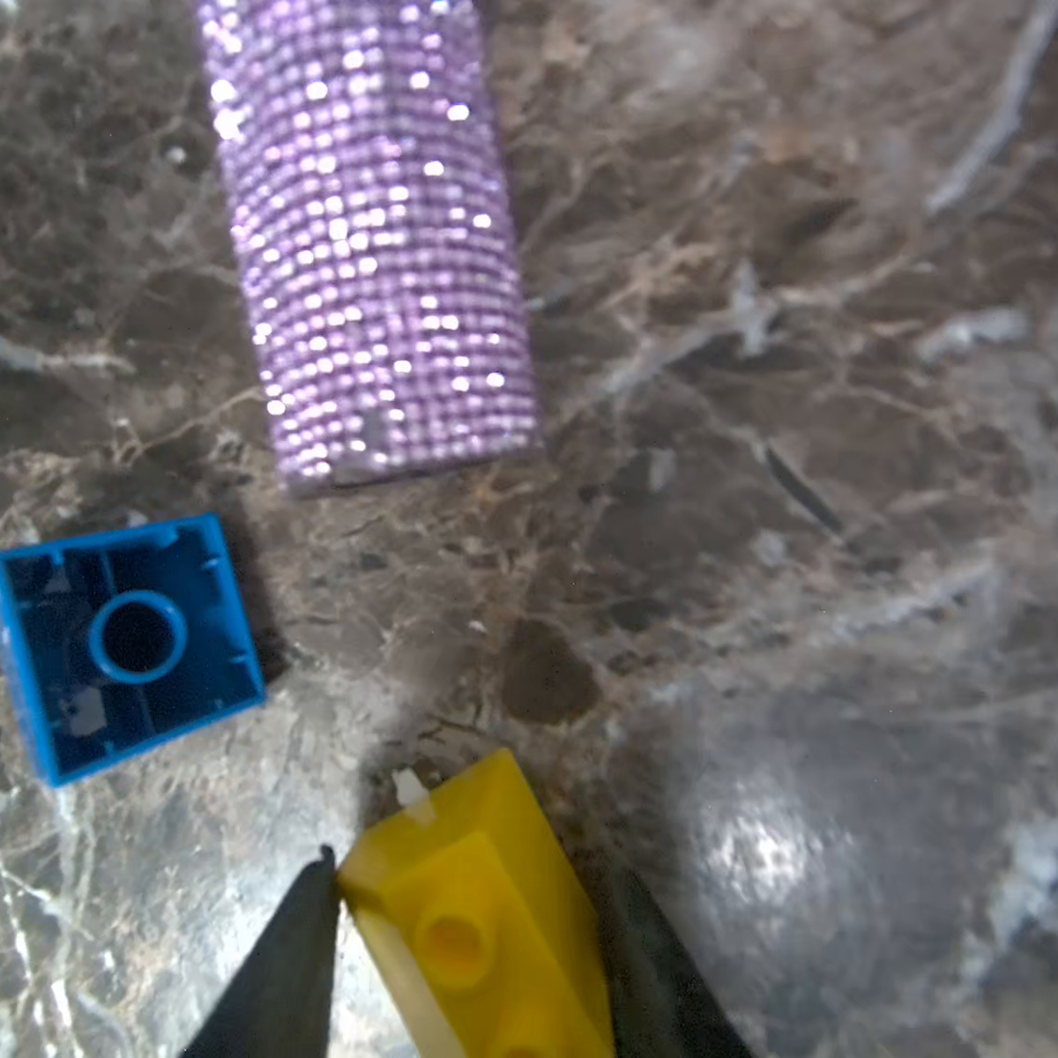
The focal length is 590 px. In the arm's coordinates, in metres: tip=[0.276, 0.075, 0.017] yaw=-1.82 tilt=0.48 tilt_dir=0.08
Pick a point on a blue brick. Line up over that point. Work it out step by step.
Blue brick: at (122, 626)
Where the gripper would land: (467, 882)
Gap right in the picture ≈ -0.055 m
Gap up in the picture ≈ 0.038 m
Picture right, in the arm's axes = (cos(yaw), sin(yaw)) = (cos(-1.82), sin(-1.82)) = (-0.247, -0.969)
Picture up, in the arm's axes = (-sin(yaw), cos(yaw)) = (0.969, -0.247)
Move = gap right * picture right + gap up * picture up = -0.055 * (-0.247, -0.969) + 0.038 * (0.969, -0.247) = (0.050, 0.044) m
Target = tip + move = (0.276, 0.075) + (0.050, 0.044) = (0.326, 0.119) m
Length of the move = sqrt(0.050^2 + 0.044^2) = 0.067 m
Lined up already (within 0.02 m)? 0.067 >= 0.02, so no
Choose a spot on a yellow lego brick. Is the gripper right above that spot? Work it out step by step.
Yellow lego brick: at (468, 901)
Where the gripper would land: (467, 882)
Gap right in the picture ≈ 0.002 m
Gap up in the picture ≈ 0.005 m (measured in the arm's xy plane; from this camera angle, the point appears below the landing spot)
Picture right, in the arm's axes = (cos(yaw), sin(yaw)) = (cos(-1.82), sin(-1.82)) = (-0.247, -0.969)
Picture up, in the arm's axes = (-sin(yaw), cos(yaw)) = (0.969, -0.247)
Move = gap right * picture right + gap up * picture up = 0.002 * (-0.247, -0.969) + 0.005 * (0.969, -0.247) = (0.004, -0.003) m
Target = tip + move = (0.276, 0.075) + (0.004, -0.003) = (0.280, 0.072) m
Length of the move = sqrt(0.004^2 + (-0.003)^2) = 0.005 m
Lined up (within 0.02 m)? 0.005 < 0.02, so yes
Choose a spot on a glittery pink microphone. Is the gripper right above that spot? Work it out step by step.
Glittery pink microphone: at (351, 100)
Where the gripper would land: (467, 882)
Gap right in the picture ≈ -0.009 m
Gap up in the picture ≈ 0.097 m
Picture right, in the arm's axes = (cos(yaw), sin(yaw)) = (cos(-1.82), sin(-1.82)) = (-0.247, -0.969)
Picture up, in the arm's axes = (-sin(yaw), cos(yaw)) = (0.969, -0.247)
Move = gap right * picture right + gap up * picture up = -0.009 * (-0.247, -0.969) + 0.097 * (0.969, -0.247) = (0.096, -0.015) m
Target = tip + move = (0.276, 0.075) + (0.096, -0.015) = (0.372, 0.060) m
Length of the move = sqrt(0.096^2 + (-0.015)^2) = 0.097 m
Lined up (within 0.02 m)? 0.097 >= 0.02, so no
